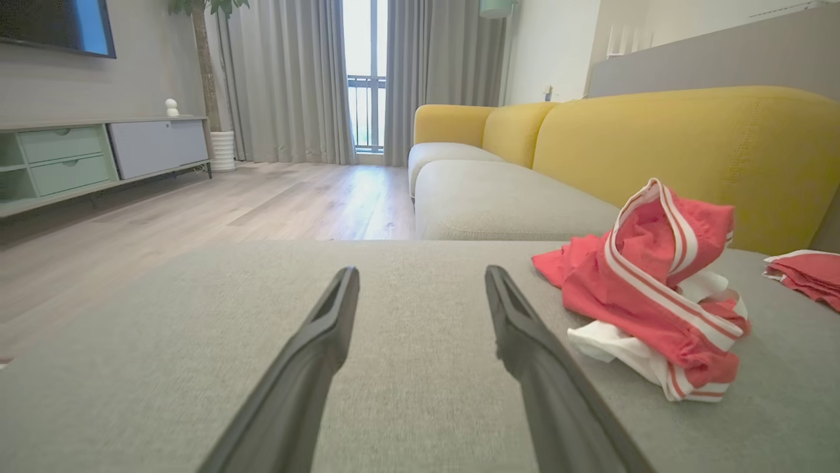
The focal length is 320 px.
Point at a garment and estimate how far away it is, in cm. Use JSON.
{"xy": [628, 276], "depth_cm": 25.7}
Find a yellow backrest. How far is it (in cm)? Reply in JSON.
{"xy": [736, 143], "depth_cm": 64.5}
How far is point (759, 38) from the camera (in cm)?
84.9
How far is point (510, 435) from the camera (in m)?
0.210
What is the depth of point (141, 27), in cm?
226.0
